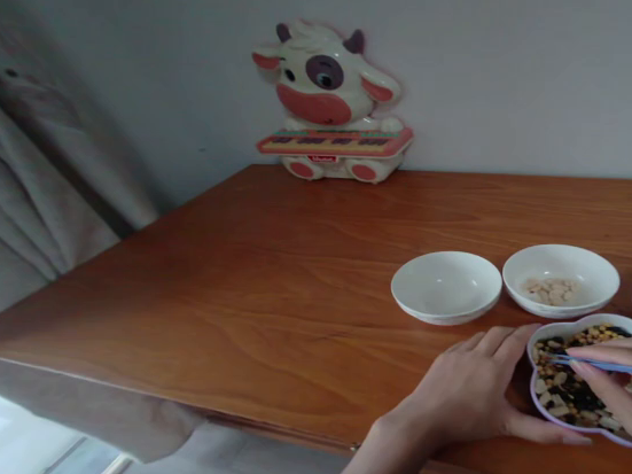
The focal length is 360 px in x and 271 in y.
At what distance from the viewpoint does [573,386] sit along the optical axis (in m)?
0.233

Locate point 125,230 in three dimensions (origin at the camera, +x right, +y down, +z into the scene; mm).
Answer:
(-302, -8, 780)

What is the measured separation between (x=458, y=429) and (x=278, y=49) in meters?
0.723

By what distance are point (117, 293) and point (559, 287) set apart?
23.99 inches

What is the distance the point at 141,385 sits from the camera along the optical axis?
453 millimetres

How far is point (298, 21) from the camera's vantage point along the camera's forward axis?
611mm

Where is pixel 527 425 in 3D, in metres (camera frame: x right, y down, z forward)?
(0.154, 0.192, 0.221)

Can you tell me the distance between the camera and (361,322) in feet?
1.359

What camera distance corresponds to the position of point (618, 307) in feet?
0.983

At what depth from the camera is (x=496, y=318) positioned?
34.6cm

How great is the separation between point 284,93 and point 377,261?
17.11 inches

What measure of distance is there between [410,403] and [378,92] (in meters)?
0.607

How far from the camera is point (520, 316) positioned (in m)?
0.334

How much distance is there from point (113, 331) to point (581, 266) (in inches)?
23.13

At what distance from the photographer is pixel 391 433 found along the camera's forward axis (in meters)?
0.249

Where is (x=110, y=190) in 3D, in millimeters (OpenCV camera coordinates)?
(-306, -92, 752)

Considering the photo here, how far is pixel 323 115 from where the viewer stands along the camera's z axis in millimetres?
688
